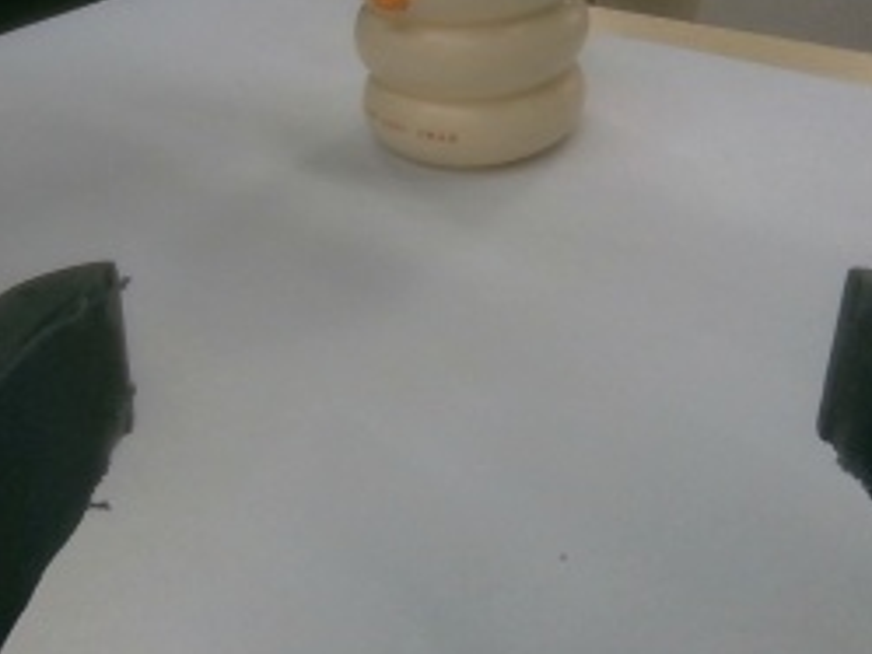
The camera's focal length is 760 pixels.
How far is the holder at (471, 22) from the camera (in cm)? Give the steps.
Actual span ≈ 9.9 cm
Opposite edges: (354, 40), (588, 20)
Span in pixels = √((588 − 354)² + (40 − 20)²) = 235 px
Depth = focal length × actual span / span in pixels = 760 × 9.9 / 235 = 32.0 cm
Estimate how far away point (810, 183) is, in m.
0.30
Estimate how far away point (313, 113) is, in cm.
39.5
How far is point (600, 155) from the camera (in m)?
0.34
